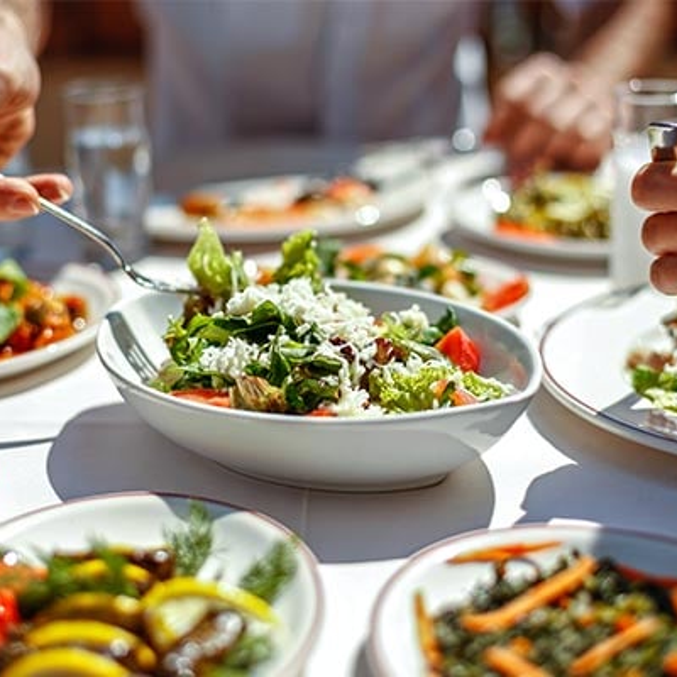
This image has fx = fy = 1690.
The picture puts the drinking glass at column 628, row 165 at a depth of 106 cm.
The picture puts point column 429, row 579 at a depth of 75 cm.
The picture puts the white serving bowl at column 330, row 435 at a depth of 81 cm.
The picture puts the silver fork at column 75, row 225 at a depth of 95 cm.
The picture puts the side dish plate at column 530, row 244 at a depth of 118 cm.
